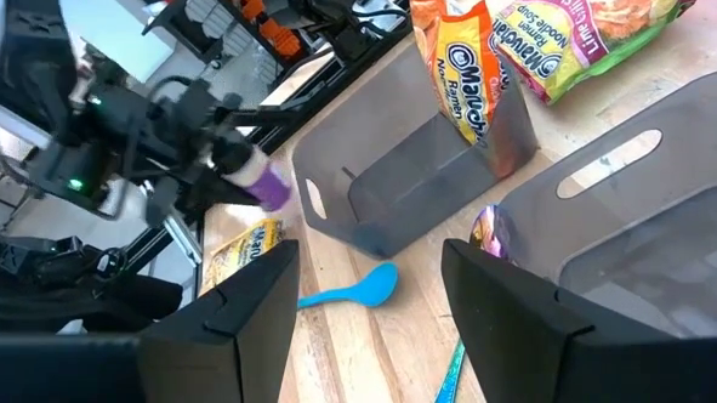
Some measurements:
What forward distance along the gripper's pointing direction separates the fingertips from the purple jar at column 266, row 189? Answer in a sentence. Looking down the gripper's axis, the fingertips are behind the purple jar at column 266, row 189 by 32.5 centimeters.
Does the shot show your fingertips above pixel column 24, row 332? Yep.
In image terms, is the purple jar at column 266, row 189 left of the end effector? Yep
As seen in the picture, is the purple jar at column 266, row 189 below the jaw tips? Nope.
